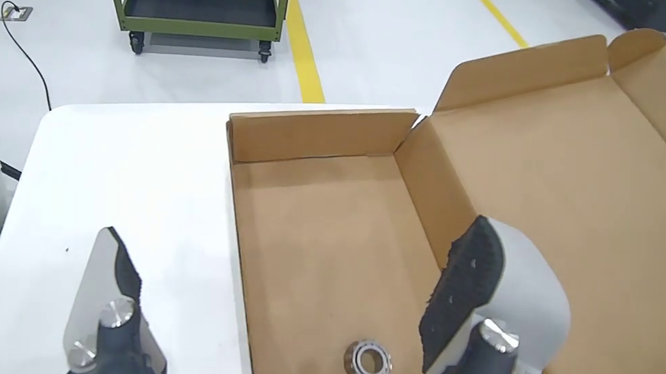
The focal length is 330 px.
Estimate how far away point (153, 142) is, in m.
0.378
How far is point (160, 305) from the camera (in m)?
0.288
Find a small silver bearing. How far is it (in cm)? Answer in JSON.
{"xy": [368, 362], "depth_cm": 27.4}
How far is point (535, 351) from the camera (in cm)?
7.5
